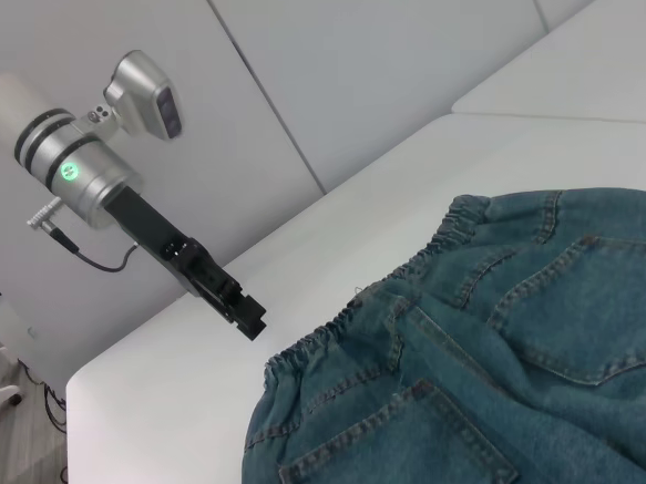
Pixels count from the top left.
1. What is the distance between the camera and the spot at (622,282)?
Approx. 44.0 centimeters
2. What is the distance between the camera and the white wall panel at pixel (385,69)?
Approx. 85.9 centimeters
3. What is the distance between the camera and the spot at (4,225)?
Approx. 75.5 centimeters
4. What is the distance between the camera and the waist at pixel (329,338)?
Approx. 54.6 centimeters
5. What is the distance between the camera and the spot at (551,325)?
Approx. 44.2 centimeters
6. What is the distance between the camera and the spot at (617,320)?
Approx. 41.5 centimeters
